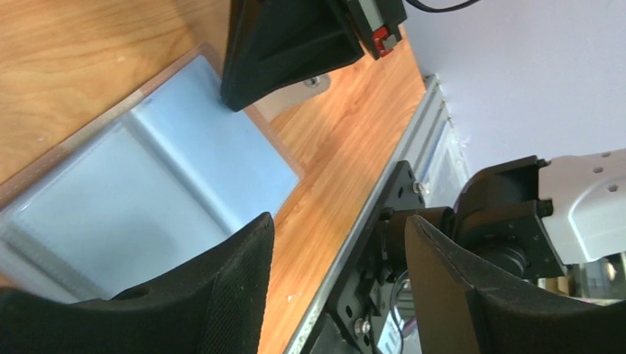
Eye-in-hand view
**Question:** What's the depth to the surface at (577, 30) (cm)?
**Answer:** 45.3 centimeters

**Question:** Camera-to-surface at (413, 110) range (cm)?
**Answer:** 47.2 centimeters

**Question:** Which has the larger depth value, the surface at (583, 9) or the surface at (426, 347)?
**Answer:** the surface at (583, 9)

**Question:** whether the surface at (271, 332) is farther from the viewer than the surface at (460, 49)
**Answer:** no

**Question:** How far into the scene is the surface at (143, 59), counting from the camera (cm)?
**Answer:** 19.5 centimeters

